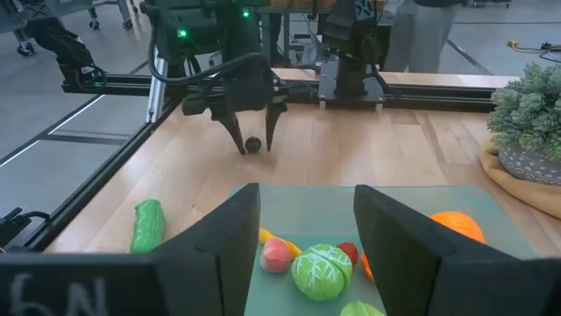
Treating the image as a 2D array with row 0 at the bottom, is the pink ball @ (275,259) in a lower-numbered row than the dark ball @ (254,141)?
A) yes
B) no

A)

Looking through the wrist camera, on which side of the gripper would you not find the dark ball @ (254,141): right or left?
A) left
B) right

B)

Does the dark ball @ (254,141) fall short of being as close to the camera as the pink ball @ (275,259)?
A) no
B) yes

B)

